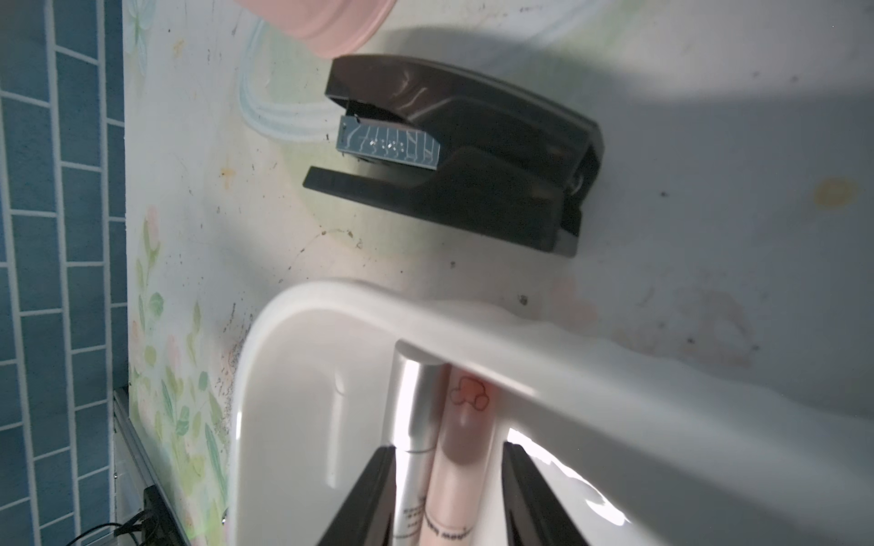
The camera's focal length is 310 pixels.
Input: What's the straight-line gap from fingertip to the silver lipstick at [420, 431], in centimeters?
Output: 1.0
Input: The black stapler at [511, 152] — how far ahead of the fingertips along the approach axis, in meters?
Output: 0.025
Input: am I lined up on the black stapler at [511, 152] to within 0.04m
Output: nope
